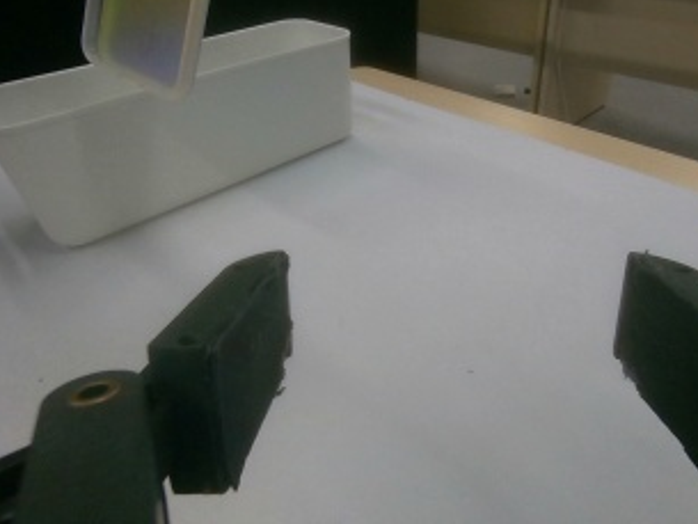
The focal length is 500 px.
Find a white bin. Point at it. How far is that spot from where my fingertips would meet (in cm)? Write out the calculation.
Where the fingertips would meet: pixel (448, 278), depth ≈ 11.2 cm
White bin: pixel (110, 152), depth ≈ 32.6 cm
Forward = object depth - fingertip depth = 32.6 - 11.2 = 21.4 cm
Right of the fingertips ≈ -20.5 cm
Down from the fingertips ≈ -7.0 cm
Straight-line distance = √(forward² + right² + down²) = √(21.4² + (-20.5)² + (-7.0)²) = 30.5 cm
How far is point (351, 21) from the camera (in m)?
1.08
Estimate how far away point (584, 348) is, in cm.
25.9
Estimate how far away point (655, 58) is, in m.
1.53
